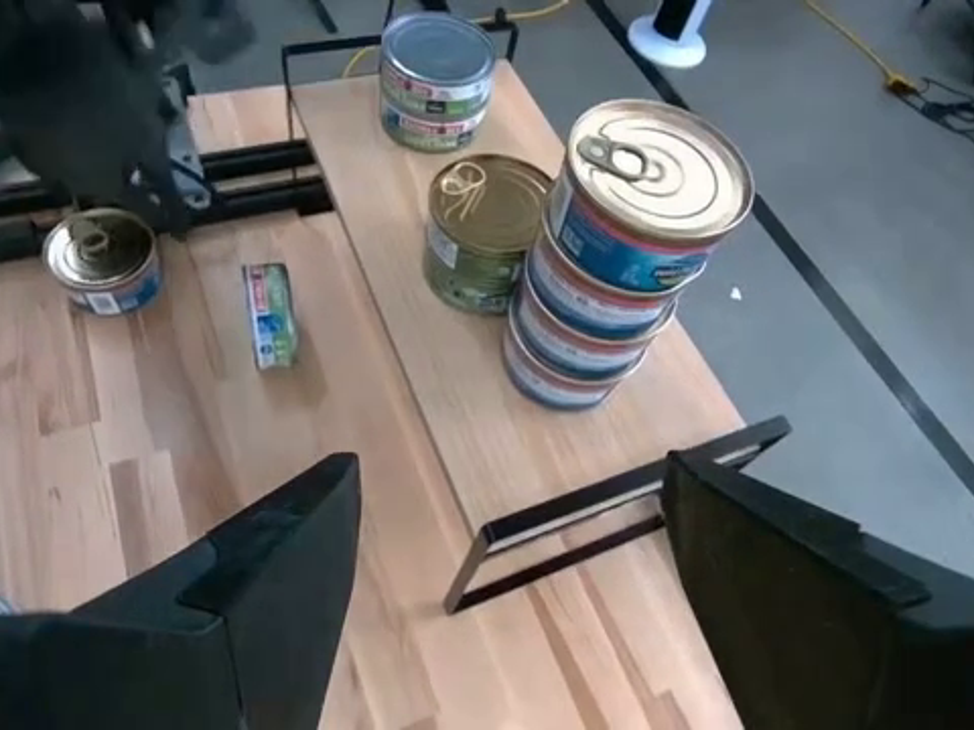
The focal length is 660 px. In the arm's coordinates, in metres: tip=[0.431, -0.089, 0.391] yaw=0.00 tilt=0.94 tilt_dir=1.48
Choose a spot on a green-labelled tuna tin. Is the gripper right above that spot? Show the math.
Green-labelled tuna tin: pixel (490, 189)
Spot straight below the gripper: (400, 715)
Gap right in the picture ≈ 0.030 m
Gap up in the picture ≈ 0.276 m
Picture right, in the arm's axes = (cos(yaw), sin(yaw)) = (cos(0.00), sin(0.00)) = (1.000, 0.000)
Picture up, in the arm's axes = (-sin(yaw), cos(yaw)) = (0.000, 1.000)
Move = gap right * picture right + gap up * picture up = 0.030 * (1.000, 0.000) + 0.276 * (0.000, 1.000) = (0.030, 0.276) m
Goal = tip + move = (0.431, -0.089) + (0.030, 0.276) = (0.461, 0.187) m
Distance to move = sqrt(0.030^2 + 0.276^2) = 0.278 m
Lined up (within 0.02 m)? 0.278 >= 0.02, so no
